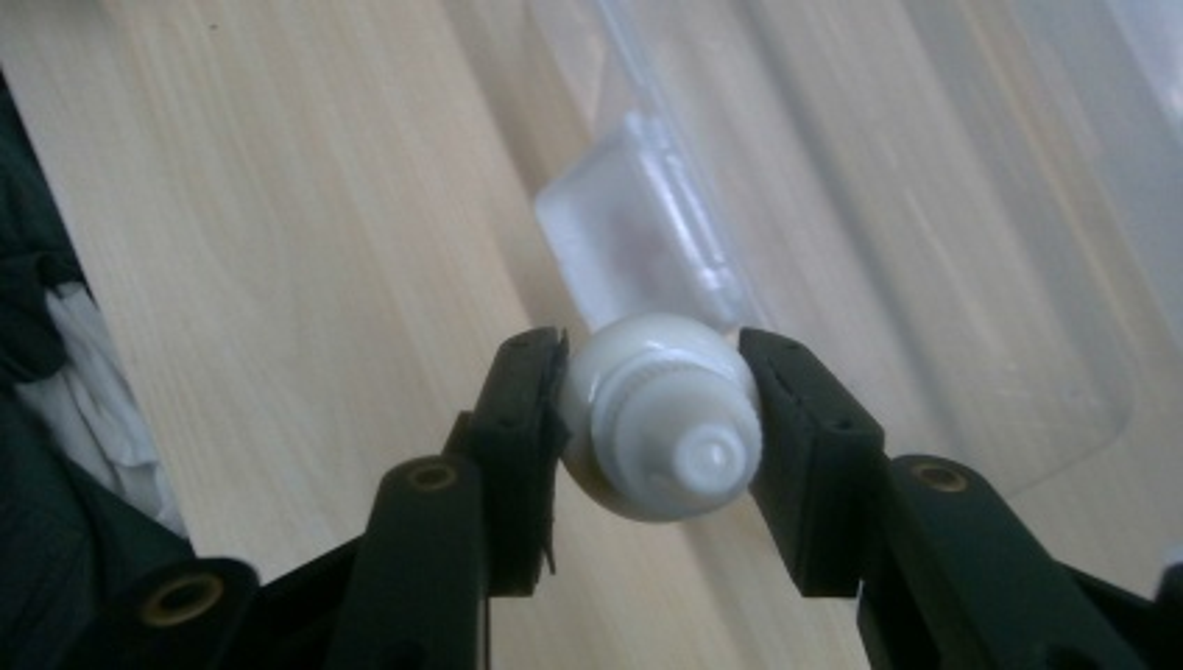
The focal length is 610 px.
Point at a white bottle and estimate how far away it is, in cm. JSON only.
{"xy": [659, 400], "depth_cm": 7.8}
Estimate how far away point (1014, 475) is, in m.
0.27
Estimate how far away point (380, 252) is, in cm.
25.2
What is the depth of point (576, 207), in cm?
19.9
